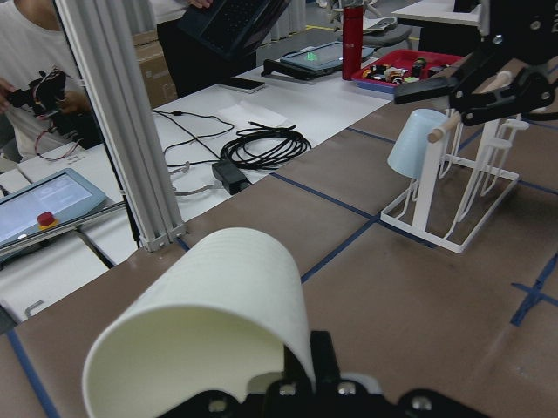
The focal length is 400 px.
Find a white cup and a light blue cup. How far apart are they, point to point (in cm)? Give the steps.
White cup: pixel (212, 326), depth ≈ 18.9 cm
Light blue cup: pixel (405, 158), depth ≈ 58.6 cm
Offset in the image plane ≈ 24.9 cm
Depth offset = 58.6 - 18.9 = 39.7 cm
Straight-line distance = √(offset in the image plane² + depth offset²) = √(24.9² + 39.7²) = 46.9 cm
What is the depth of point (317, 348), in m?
0.14
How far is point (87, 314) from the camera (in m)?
0.55
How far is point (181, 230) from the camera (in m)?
0.65
